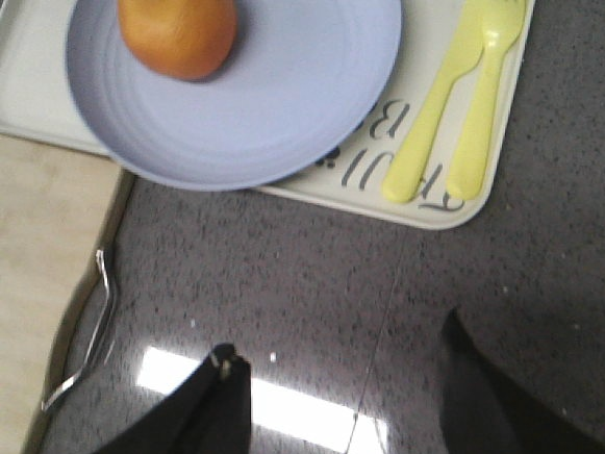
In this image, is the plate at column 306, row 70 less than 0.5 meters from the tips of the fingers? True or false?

True.

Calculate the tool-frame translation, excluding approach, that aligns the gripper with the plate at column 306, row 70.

0.021 meters to the left, then 0.055 meters up.

